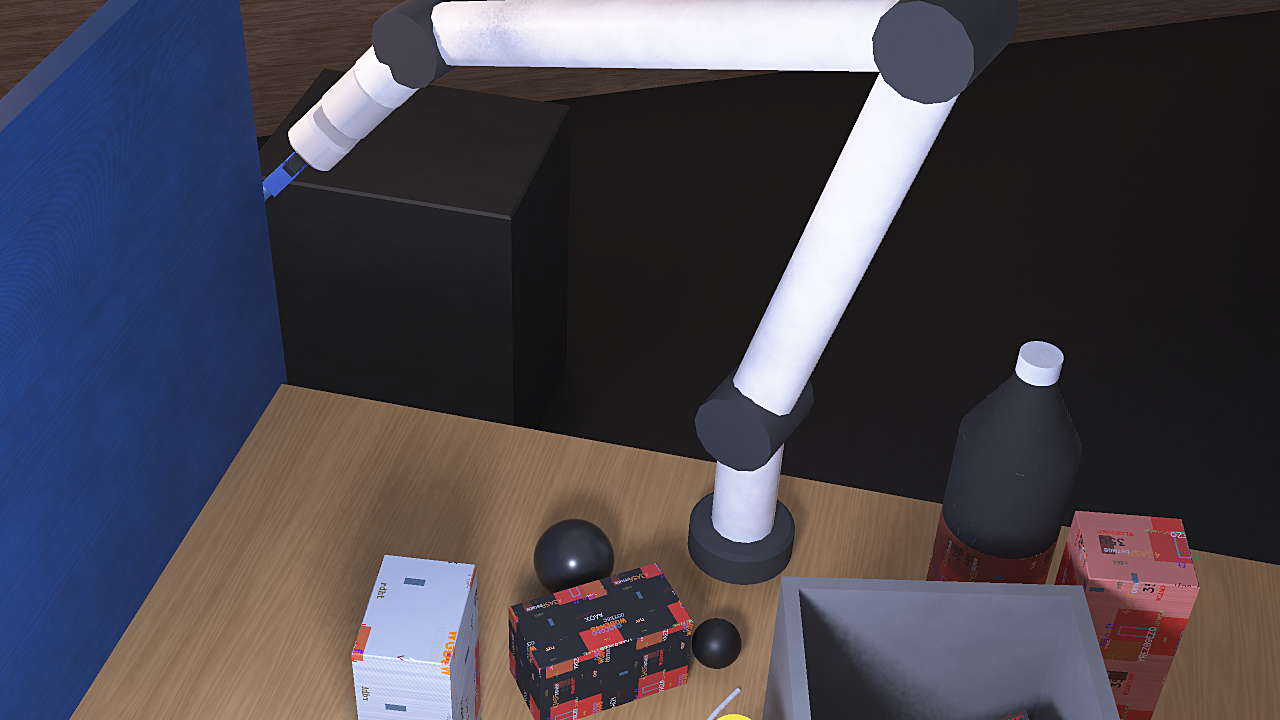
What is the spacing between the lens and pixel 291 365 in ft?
8.681

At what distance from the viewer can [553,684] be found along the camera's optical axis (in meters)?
1.206

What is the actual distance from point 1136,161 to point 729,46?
8.855ft

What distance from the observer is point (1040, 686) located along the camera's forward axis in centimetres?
112.3

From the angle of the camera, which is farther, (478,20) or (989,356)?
(989,356)

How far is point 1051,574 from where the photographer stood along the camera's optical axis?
4.548 ft

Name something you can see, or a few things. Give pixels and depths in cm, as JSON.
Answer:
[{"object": "ball", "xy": [716, 643], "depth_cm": 126.5}]

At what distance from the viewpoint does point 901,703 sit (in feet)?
3.723

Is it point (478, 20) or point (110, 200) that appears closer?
point (110, 200)

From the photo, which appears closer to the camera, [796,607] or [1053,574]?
[796,607]

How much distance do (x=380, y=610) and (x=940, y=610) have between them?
0.376 m

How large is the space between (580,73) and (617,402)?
1085mm

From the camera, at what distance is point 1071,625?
1060mm

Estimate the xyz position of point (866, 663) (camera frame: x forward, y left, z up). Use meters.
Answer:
(1.108, -0.155, -0.208)

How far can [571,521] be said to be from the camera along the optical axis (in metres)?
1.323

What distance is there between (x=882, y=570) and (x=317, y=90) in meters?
1.570

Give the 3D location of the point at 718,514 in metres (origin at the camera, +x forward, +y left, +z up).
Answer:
(1.350, -0.065, -0.129)

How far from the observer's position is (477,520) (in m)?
1.409
